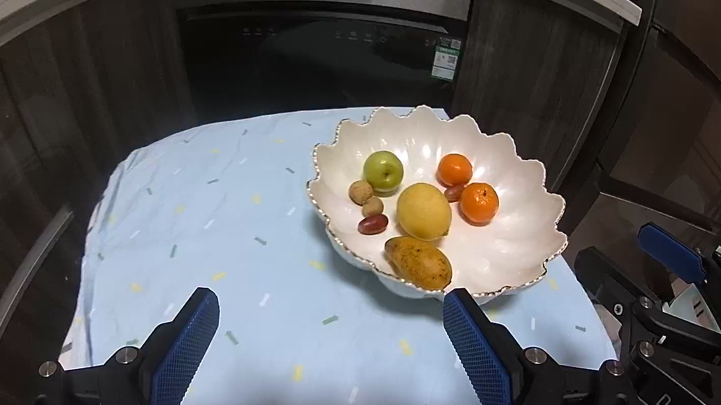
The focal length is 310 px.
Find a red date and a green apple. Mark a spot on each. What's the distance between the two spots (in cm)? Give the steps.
Red date: pixel (373, 224), depth ~ 32.2 cm
Green apple: pixel (381, 169), depth ~ 34.7 cm
Offset across the image ~ 6.2 cm
Depth offset = 34.7 - 32.2 = 2.5 cm
Distance = sqrt(offset across the image**2 + depth offset**2) = sqrt(6.2**2 + 2.5**2) = 6.7 cm
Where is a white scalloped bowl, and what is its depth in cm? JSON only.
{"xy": [494, 259], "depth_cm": 30.2}
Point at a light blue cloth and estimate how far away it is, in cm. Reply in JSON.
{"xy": [330, 402], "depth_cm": 21.6}
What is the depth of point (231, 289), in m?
0.285
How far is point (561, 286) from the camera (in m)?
0.278
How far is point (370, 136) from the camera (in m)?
0.390
